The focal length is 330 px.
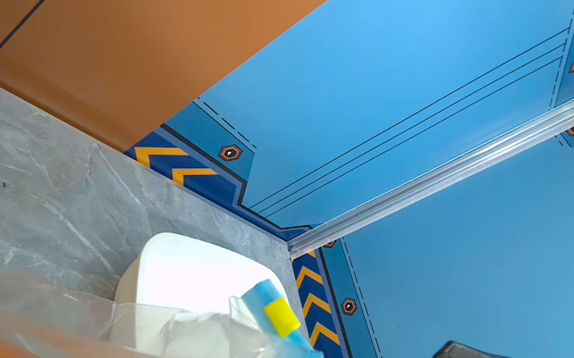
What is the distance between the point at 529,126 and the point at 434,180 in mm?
245

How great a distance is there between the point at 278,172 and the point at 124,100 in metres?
0.33

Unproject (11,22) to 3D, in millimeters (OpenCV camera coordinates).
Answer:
(-312, -164, 415)

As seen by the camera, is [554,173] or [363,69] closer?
[363,69]

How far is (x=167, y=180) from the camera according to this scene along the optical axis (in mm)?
663

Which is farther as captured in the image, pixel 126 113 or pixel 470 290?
pixel 470 290

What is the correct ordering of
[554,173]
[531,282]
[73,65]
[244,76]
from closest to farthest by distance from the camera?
[73,65]
[244,76]
[531,282]
[554,173]

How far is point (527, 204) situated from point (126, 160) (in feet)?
2.87

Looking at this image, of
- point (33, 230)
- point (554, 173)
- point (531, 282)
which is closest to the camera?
point (33, 230)

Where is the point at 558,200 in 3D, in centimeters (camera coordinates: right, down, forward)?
(63.4, 5.0, 74.7)

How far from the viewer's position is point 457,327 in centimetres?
74.9

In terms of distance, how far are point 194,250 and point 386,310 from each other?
57.4cm

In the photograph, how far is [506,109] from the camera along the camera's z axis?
754 mm

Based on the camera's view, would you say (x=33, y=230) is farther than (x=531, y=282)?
No

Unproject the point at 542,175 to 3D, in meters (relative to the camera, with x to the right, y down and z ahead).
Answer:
(0.621, -0.006, 0.785)

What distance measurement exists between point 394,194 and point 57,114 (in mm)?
765

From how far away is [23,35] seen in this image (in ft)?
1.41

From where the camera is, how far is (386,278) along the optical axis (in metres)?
0.88

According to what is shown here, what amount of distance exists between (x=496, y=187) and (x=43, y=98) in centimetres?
94.3

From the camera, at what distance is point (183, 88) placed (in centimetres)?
53.1

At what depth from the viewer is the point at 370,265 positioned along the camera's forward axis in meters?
0.92

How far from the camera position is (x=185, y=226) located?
0.62m

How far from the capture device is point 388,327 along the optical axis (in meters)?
0.82
